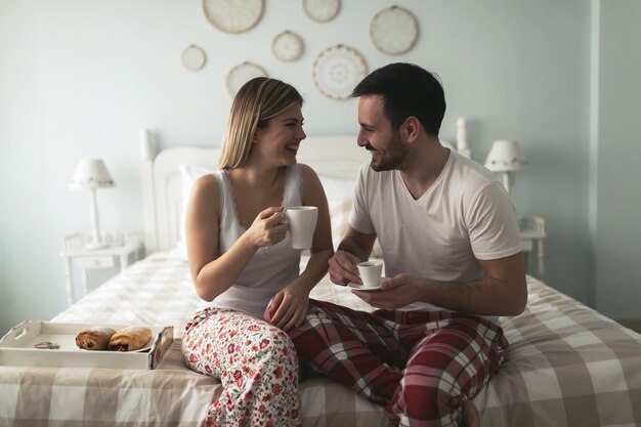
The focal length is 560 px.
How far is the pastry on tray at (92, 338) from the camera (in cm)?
139.5
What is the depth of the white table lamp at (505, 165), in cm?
300.6
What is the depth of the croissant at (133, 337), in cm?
138.6
